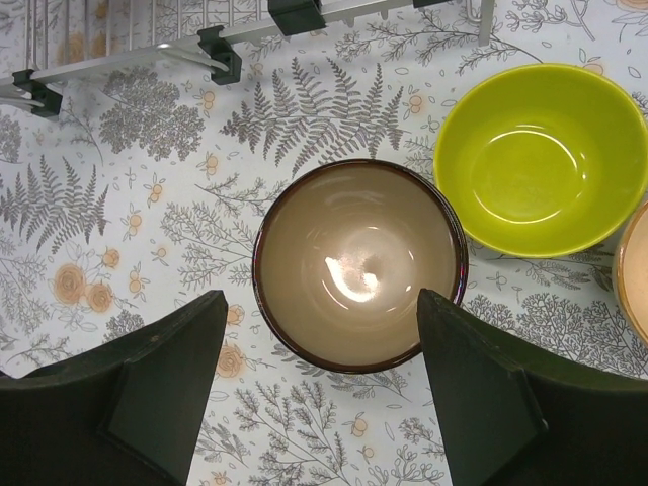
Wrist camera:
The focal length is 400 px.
Ignoring sideways offset, the lime green bowl at [541, 157] is ahead of the fingertips along the gripper's pointing direction by 13cm.
Measured against the claw, the lime green bowl at [541, 157] lies right.
The forward offset of the brown bowl at [360, 233] from the gripper's fingertips along the tool axis is 9cm.
Straight-line range from the fingertips to the tan bowl at [631, 258]: 17cm.
The brown bowl at [360, 233] is positioned to the gripper's right.
